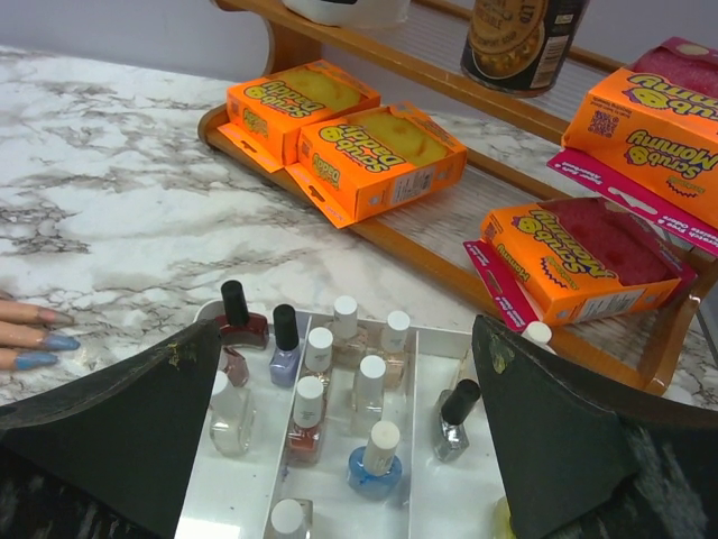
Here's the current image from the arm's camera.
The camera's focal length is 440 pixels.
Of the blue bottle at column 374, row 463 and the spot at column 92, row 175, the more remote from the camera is the spot at column 92, row 175.
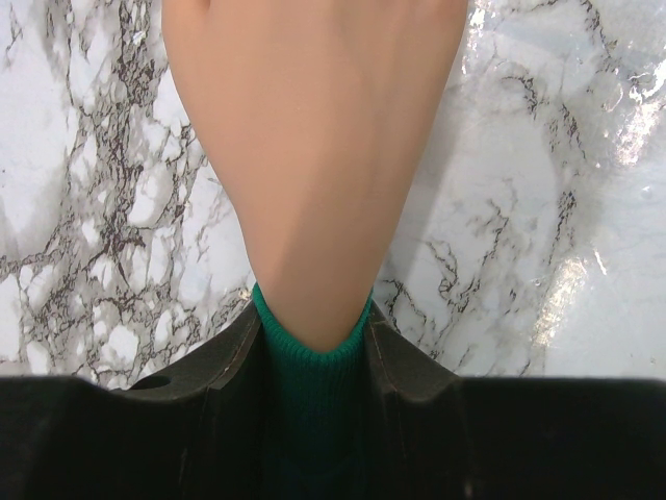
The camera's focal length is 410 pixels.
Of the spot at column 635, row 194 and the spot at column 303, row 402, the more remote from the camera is the spot at column 635, row 194.
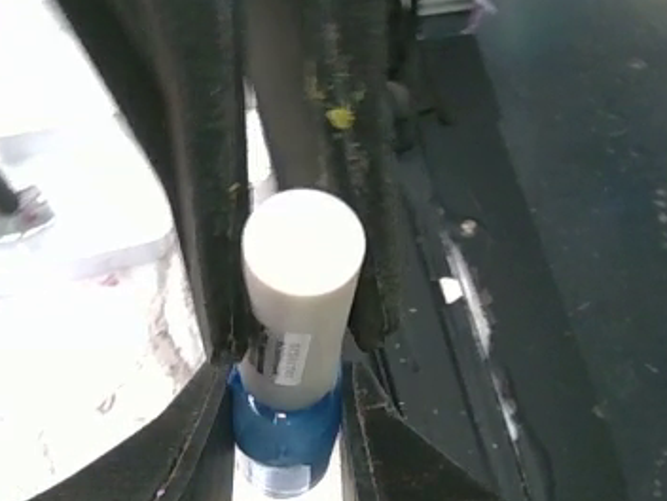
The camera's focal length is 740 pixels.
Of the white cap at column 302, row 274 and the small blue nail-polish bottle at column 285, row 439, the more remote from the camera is the small blue nail-polish bottle.
